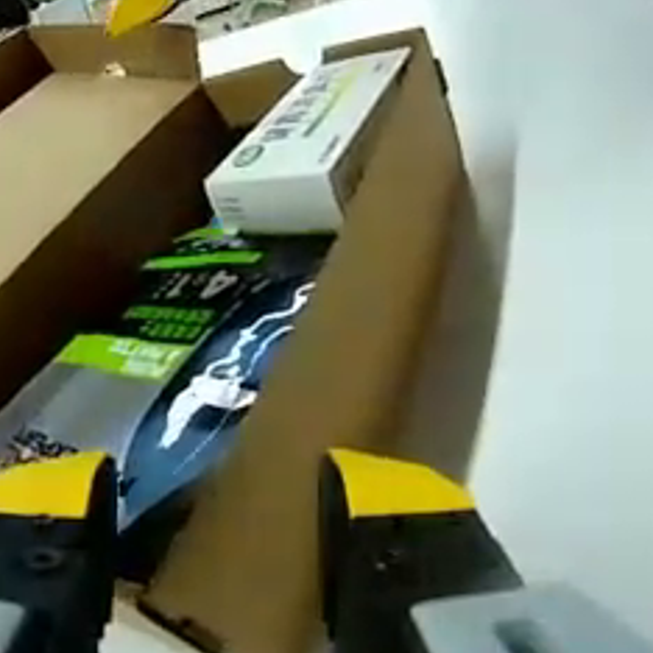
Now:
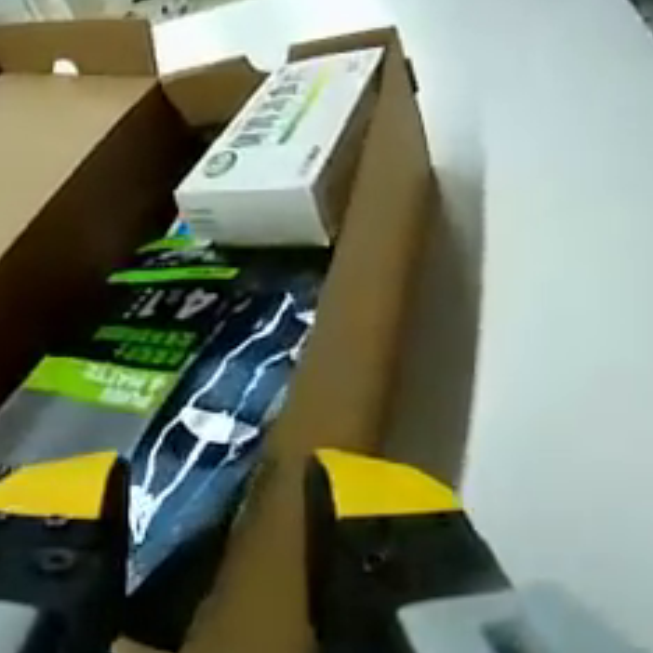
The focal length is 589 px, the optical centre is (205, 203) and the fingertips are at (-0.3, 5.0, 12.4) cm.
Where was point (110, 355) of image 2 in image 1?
[136, 332]
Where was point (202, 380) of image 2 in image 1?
[216, 352]
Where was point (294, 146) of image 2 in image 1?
[317, 138]
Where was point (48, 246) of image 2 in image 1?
[85, 235]
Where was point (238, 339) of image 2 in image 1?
[254, 316]
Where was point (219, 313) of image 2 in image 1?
[237, 293]
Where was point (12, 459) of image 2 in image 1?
[35, 424]
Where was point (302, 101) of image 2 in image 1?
[330, 98]
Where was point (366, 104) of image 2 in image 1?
[388, 99]
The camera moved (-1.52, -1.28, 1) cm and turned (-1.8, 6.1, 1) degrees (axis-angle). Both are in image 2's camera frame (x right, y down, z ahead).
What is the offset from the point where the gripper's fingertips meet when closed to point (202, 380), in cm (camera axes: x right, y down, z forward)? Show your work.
Match in image 1: (216, 352)
Lens distortion: small
Corrected for the turn = (216, 352) rotated by (1.8, -6.1, -1) degrees = (156, 333)
Shift in y = 333 - 380 = -47 px
Pixels from centre = 333 - 203 = 130 px
Depth = (focal length · move down - pixels from centre · move ahead) / shift = (589 · (-1.28) - 130 · 1) / (-47) = (-753.92 - 130) / (-47) = -883.92 / (-47) = 18.8 cm
Right of the camera ≈ -0.1 cm
Down from the camera ≈ 5.9 cm
Offset = (right, down, depth) - fingertips = (-0.1, 5.9, 18.8) - (-0.3, 5.0, 12.4) = (0.2, 0.9, 6.4) cm
Would closing now pinch that exact spot? no
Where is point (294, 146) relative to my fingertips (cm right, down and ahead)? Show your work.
Match in image 1: (317, 138)
Lens distortion: small
Corrected for the turn = (317, 138) rotated by (1.8, -6.1, -1) degrees = (252, 119)
Shift in x = 252 - 294 = -42 px
Pixels from centre = 252 - 205 = 47 px
Depth = (focal length · move right - pixels from centre · move ahead) / shift = (589 · (-1.52) - 47 · 1) / (-42) = (-895.28 - 47) / (-42) = -942.28 / (-42) = 22.4 cm
Right of the camera = (x - centre x) · depth / focal length = (294 - 205) · 22.4 / 589 = 3.4 cm
Down from the camera = (y - centre y) · depth / focal length = (146 - 203) · 22.4 / 589 = -2.2 cm
Offset = (right, down, depth) - fingertips = (3.4, -2.2, 22.4) - (-0.3, 5.0, 12.4) = (3.7, -7.2, 10.0) cm
Would closing now pinch that exact spot? no
